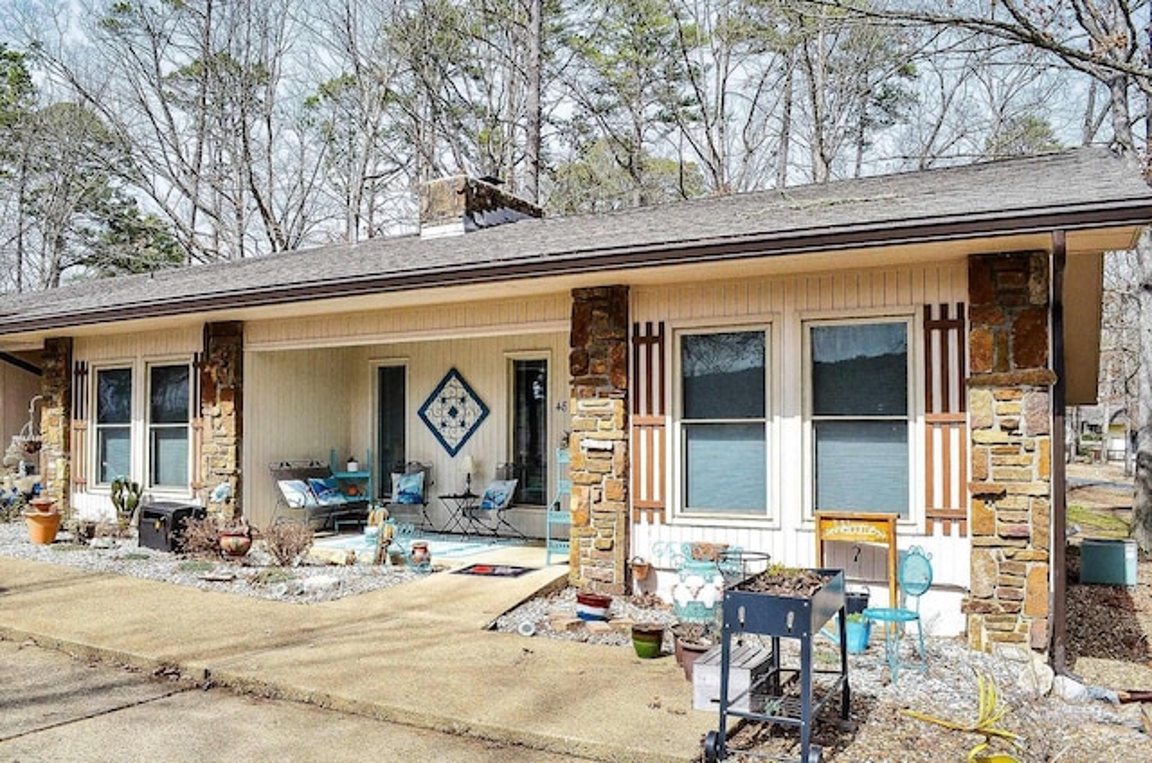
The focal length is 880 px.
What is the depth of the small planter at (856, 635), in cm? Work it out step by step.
Edge pixels: (857, 615), (859, 654)
True size ≈ 24.0 cm
Size in the image = √((859 - 857)² + (654 - 615)²) = 39 px
Distance = focal length · true size / size in the image = 880 · 24.0 / 39 = 541.5 cm
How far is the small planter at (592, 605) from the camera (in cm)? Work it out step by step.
Edge pixels: (575, 607), (610, 607)
True size ≈ 25.2 cm
Size in the image = 610 - 575 = 35 px
Distance = focal length · true size / size in the image = 880 · 25.2 / 35 = 633.6 cm
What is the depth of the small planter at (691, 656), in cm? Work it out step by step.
Edge pixels: (690, 641), (690, 681)
True size ≈ 22.3 cm
Size in the image = 681 - 641 = 40 px
Distance = focal length · true size / size in the image = 880 · 22.3 / 40 = 490.6 cm
